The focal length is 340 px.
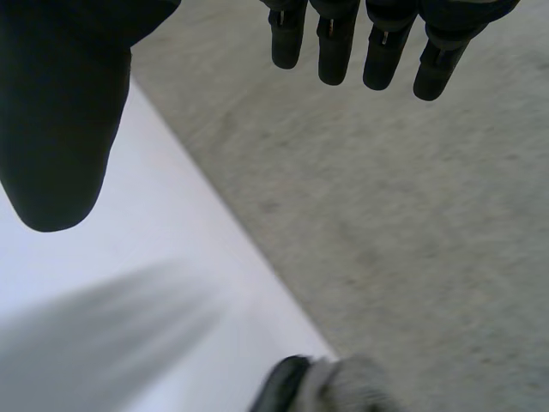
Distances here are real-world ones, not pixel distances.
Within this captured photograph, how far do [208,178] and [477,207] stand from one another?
1.611 ft

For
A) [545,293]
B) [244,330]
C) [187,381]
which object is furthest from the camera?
[545,293]

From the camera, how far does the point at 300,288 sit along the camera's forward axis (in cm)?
64.1

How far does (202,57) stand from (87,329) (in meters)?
0.582

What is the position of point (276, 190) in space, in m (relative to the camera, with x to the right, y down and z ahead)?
(0.010, -0.025, 0.649)

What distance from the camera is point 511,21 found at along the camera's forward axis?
1.762ft

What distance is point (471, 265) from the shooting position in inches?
22.12

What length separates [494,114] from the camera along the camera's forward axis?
0.547m

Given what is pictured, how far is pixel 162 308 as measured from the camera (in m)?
0.329

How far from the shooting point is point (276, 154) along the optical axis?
0.647m

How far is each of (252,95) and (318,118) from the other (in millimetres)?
139

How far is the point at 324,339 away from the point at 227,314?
0.950 feet

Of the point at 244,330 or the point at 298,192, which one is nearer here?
the point at 244,330

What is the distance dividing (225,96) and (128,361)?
532 millimetres

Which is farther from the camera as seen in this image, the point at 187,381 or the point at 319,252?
the point at 319,252

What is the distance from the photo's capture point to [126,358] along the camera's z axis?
25.9 cm

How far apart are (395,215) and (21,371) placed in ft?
1.780

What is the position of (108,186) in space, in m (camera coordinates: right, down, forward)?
(-0.187, -0.019, 0.387)

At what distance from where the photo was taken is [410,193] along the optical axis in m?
0.585

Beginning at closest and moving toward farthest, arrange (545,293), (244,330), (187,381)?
(187,381)
(244,330)
(545,293)

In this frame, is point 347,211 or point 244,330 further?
point 347,211

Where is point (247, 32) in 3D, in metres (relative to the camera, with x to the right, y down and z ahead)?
(-0.047, -0.334, 0.656)

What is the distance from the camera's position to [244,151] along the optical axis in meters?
0.664
